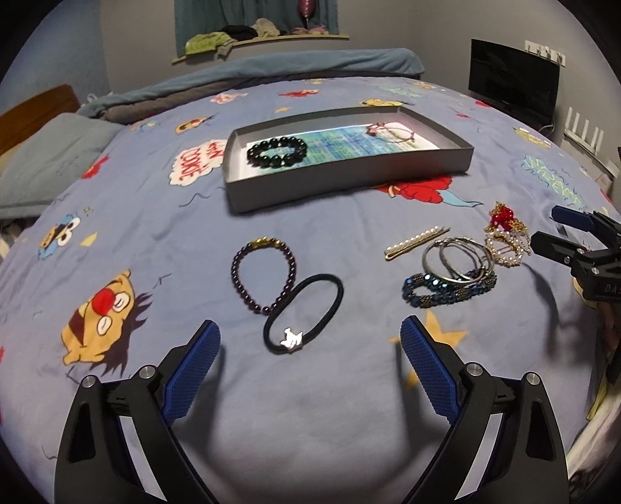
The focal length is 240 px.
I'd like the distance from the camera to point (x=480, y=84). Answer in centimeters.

101.1 centimeters.

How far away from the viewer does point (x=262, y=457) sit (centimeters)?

8.7 centimeters.

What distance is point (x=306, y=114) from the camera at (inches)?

13.1 inches.

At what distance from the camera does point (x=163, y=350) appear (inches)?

5.0 inches.

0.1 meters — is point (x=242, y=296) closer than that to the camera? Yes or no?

No.

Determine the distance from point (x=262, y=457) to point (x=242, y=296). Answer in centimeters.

10.5 centimeters.

